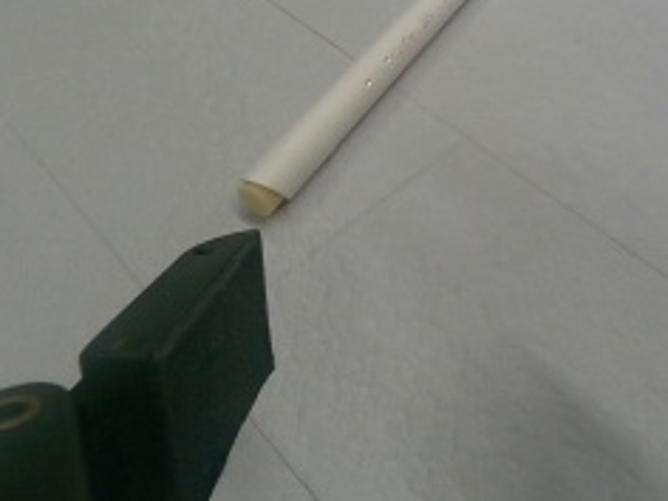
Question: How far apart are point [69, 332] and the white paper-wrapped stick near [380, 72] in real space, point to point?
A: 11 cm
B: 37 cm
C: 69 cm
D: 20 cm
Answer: A

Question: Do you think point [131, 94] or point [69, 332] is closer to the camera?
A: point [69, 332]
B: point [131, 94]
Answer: A

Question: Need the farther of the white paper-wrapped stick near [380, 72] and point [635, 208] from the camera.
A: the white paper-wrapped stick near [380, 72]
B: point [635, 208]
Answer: A

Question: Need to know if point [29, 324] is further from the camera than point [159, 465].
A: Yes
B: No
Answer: A

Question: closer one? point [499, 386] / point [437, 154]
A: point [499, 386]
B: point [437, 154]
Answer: A

